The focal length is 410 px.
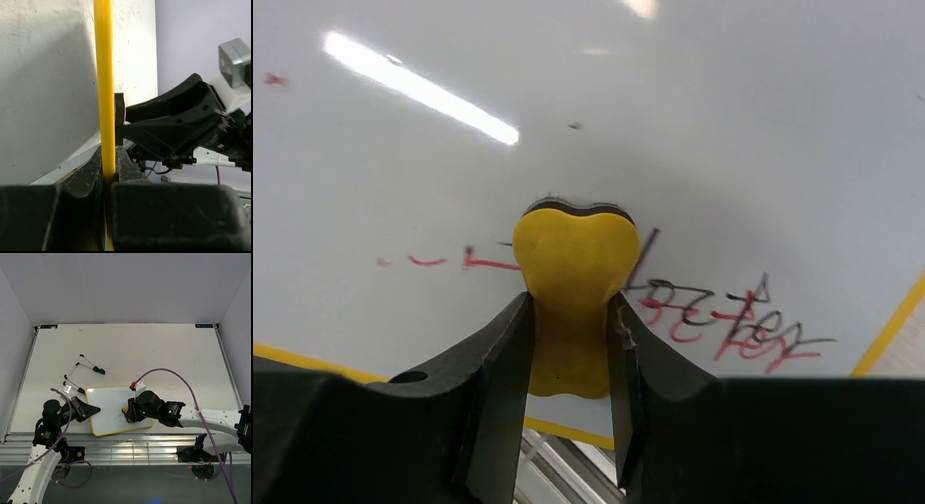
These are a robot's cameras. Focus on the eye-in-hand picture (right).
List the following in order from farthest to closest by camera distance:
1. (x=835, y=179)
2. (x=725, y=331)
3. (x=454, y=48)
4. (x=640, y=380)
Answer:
(x=725, y=331) → (x=835, y=179) → (x=454, y=48) → (x=640, y=380)

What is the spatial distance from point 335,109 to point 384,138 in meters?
0.017

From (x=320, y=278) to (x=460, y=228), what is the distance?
6.1 centimetres

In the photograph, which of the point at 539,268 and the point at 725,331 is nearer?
the point at 539,268

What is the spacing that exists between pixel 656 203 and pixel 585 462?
173 millimetres

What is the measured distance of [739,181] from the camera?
0.146 metres

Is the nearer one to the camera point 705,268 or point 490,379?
point 490,379

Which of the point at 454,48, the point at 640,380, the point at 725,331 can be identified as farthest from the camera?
the point at 725,331

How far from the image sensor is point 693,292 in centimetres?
16.4

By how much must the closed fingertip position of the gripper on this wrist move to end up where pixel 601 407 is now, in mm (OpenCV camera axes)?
(13, 56, 50)

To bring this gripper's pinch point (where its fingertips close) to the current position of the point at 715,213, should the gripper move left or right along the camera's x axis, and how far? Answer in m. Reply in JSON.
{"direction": "right", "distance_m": 0.053}

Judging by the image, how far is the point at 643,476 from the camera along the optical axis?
6.4cm

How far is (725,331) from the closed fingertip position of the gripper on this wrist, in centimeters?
6.9

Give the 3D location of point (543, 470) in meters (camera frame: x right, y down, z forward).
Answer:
(-0.028, 0.131, 0.252)

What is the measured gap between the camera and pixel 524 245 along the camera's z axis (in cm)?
12.7

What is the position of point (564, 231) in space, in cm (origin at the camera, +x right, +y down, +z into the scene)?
(-0.8, -0.8, 12.4)

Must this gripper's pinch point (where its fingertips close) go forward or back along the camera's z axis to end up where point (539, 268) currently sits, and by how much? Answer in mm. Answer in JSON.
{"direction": "back", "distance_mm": 20}

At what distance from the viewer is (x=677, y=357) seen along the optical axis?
0.090 m

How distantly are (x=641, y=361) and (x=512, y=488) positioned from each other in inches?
1.81

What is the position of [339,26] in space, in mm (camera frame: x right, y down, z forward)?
(-75, -70, 122)

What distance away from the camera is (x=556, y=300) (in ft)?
0.439

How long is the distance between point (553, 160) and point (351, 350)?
0.117 meters

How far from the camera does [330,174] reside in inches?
5.54

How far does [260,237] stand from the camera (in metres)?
0.151

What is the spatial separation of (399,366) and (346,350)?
0.074ft

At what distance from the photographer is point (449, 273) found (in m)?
0.156

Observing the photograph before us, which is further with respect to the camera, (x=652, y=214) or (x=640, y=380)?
(x=652, y=214)
